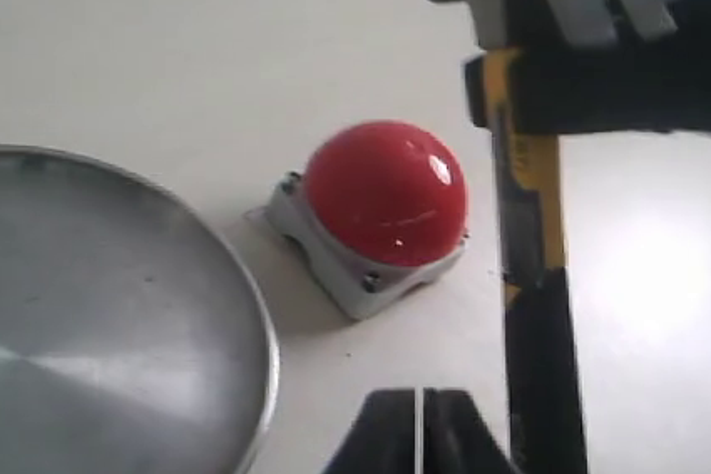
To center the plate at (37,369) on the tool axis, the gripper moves 0.154 m left and 0.098 m down.
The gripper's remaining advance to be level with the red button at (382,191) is 0.285 m.
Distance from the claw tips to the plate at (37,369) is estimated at 0.266 m.
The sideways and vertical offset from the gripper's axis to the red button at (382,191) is 0.019 m left and 0.053 m down.
